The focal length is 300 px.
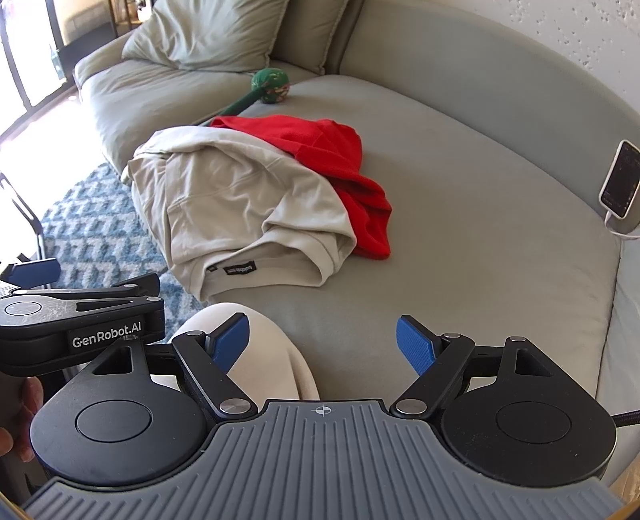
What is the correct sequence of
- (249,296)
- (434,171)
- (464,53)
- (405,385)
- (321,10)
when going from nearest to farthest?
(405,385) < (249,296) < (434,171) < (464,53) < (321,10)

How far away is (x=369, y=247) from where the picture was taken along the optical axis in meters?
0.31

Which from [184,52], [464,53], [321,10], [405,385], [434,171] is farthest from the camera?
[184,52]

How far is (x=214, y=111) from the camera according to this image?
604mm

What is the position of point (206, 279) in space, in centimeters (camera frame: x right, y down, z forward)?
(-13.6, 3.0, 31.7)

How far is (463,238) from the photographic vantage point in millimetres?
365

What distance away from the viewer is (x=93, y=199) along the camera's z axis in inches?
35.59

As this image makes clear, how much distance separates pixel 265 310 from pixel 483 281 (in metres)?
0.25

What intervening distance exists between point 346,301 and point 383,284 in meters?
0.04

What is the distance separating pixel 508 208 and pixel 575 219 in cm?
17.6

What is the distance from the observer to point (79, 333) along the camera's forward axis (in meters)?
0.08

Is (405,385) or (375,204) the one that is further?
(375,204)

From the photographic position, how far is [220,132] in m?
0.33

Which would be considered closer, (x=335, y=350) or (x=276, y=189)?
(x=335, y=350)

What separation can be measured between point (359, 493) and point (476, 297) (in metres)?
0.32

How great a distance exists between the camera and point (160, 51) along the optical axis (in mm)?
777

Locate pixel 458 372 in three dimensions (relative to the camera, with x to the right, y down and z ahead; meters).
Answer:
(0.036, 0.032, 0.071)

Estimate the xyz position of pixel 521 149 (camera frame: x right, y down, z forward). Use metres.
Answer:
(0.426, -0.227, 0.526)

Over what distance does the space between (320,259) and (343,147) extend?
0.18 meters

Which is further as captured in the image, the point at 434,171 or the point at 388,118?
the point at 388,118

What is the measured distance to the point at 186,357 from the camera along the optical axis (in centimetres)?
7.6

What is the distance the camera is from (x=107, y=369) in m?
0.07

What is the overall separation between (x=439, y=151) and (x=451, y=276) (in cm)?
27.5
